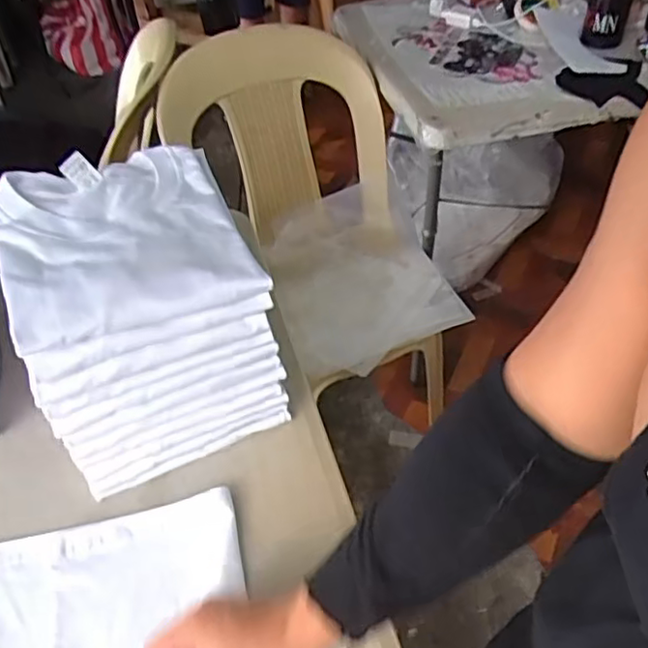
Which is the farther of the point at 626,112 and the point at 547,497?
the point at 626,112

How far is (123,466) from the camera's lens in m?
0.621

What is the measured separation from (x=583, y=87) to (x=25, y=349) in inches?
42.96

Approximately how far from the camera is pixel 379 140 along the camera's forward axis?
138.5 cm

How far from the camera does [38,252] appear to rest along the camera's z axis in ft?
1.936

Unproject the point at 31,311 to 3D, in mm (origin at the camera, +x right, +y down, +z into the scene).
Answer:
(-226, -9, 517)

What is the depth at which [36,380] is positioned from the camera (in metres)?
0.524

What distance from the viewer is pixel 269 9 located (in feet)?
8.479

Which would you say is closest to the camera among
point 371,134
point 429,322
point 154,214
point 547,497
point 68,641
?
point 547,497

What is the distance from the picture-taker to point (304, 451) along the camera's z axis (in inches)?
25.83

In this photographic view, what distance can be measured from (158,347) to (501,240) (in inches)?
59.66

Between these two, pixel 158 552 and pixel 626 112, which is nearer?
pixel 158 552

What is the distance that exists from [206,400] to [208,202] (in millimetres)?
196

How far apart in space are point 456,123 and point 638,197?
93.2cm

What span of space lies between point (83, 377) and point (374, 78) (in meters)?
1.029

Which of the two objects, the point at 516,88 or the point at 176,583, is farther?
the point at 516,88

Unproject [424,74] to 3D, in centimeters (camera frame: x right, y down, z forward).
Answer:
(19.8, -48.8, 128.9)

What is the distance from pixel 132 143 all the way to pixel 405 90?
554mm

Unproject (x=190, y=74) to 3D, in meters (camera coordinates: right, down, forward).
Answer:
(-0.244, -0.456, 1.231)

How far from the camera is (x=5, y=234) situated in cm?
62.4

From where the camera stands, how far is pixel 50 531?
0.617m

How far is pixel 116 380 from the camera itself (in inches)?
22.04

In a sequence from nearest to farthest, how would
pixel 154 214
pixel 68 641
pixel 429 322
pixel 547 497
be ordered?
pixel 547 497
pixel 68 641
pixel 154 214
pixel 429 322
